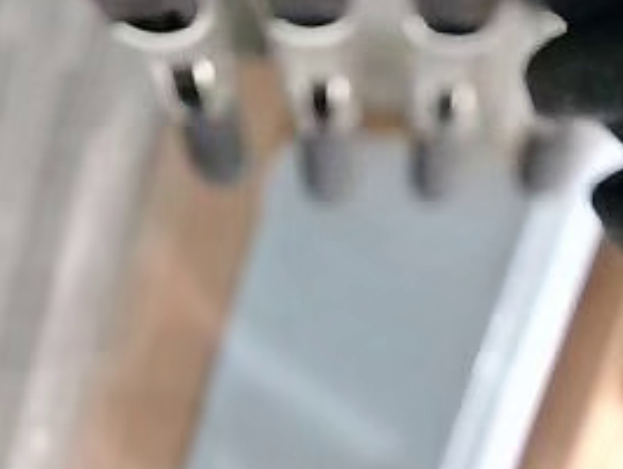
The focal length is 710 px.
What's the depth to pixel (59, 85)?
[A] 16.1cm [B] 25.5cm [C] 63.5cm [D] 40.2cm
C

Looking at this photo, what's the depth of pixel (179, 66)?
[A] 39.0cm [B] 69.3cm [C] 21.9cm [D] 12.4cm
D

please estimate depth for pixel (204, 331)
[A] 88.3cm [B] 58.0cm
B

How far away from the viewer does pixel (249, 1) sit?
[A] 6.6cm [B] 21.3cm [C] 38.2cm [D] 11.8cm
D

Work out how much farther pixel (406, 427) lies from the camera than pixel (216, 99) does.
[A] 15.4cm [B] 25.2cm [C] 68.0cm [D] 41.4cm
B

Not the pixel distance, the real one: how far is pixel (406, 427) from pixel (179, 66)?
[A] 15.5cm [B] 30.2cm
B

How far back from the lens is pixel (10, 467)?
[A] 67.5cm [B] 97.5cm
A

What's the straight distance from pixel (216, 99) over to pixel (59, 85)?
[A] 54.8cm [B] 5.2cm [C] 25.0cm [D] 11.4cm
A

